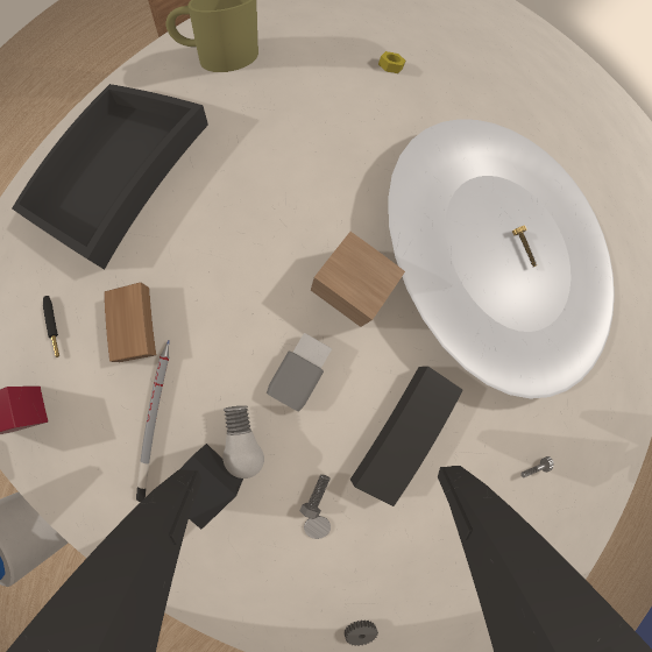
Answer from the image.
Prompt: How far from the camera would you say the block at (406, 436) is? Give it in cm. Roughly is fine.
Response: About 21 cm from the camera.

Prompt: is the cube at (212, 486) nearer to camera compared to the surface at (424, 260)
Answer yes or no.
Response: yes

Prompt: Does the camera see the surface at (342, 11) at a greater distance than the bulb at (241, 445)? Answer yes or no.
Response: yes

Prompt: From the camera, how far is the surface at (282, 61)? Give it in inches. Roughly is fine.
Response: It's 10 in away.

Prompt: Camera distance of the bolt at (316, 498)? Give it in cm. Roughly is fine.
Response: Approximately 20 cm.

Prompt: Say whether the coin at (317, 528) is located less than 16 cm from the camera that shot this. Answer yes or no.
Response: no

